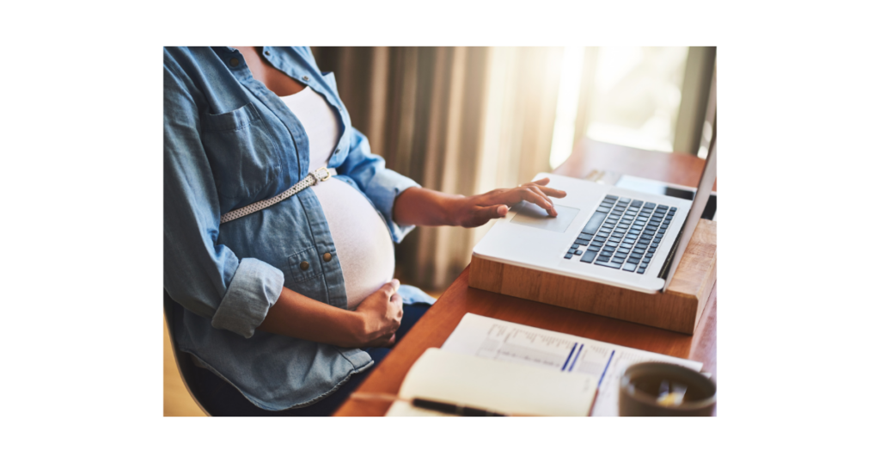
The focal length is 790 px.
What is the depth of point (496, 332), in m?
0.81
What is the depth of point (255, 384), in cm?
98.6
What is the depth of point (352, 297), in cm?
107.1
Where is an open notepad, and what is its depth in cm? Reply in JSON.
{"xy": [554, 354], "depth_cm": 77.1}
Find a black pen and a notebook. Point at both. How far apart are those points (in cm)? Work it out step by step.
Black pen: pixel (436, 405), depth ≈ 67.7 cm
Notebook: pixel (492, 388), depth ≈ 69.4 cm
Offset in the image plane ≈ 5.2 cm
Depth offset = 69.4 − 67.7 = 1.7 cm
Straight-line distance = √(offset in the image plane² + depth offset²) = √(5.2² + 1.7²) = 5.5 cm
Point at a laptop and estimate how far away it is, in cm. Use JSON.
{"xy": [601, 233], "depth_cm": 93.8}
